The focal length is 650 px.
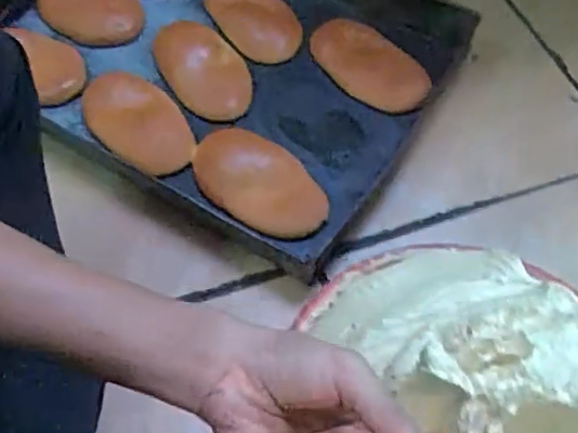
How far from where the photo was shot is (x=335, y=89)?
33.57 inches

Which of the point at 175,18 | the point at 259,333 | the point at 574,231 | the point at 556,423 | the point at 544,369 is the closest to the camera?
the point at 259,333

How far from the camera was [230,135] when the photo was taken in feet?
2.635

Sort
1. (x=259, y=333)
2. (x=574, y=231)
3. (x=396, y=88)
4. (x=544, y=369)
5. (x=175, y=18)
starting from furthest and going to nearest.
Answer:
(x=175, y=18) > (x=396, y=88) > (x=574, y=231) > (x=544, y=369) > (x=259, y=333)

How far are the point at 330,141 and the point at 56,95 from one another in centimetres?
37.2

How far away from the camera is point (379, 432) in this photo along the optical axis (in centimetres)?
31.8

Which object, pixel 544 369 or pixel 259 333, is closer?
pixel 259 333

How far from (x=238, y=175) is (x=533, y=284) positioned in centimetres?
34.9

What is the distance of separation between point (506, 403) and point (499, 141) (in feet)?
1.428

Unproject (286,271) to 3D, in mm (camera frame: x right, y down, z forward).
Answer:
(-4, 59, 718)

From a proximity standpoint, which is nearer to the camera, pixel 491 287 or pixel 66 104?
pixel 491 287

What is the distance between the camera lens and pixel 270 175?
0.753 m

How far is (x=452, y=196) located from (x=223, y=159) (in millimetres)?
272

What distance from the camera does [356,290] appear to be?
57.0cm

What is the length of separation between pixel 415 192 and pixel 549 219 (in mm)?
150

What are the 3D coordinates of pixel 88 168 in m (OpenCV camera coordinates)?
(-0.246, -0.059, 0.782)

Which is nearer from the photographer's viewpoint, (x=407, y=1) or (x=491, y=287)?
(x=491, y=287)

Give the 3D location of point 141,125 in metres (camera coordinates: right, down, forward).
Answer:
(-0.190, -0.118, 0.822)

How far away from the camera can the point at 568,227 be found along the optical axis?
2.440ft

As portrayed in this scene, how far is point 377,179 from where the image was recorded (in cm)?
77.6

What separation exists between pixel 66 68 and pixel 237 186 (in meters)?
0.319

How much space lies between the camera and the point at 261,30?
2.925 feet

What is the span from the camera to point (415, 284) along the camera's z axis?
0.552 metres
